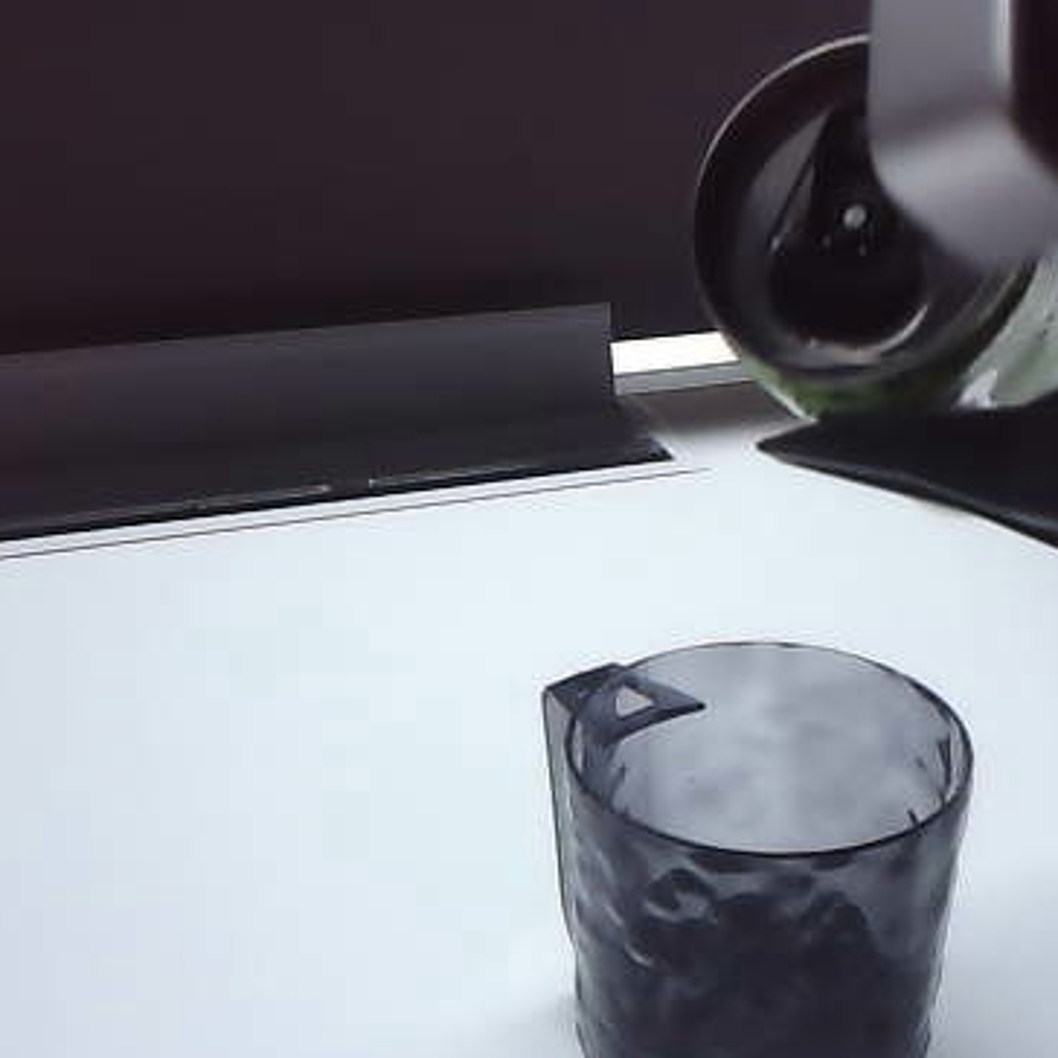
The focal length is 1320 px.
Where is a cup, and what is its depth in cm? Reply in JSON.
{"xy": [760, 797], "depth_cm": 29.7}
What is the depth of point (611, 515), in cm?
58.8
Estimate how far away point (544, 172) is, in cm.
66.1
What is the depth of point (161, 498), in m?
0.602
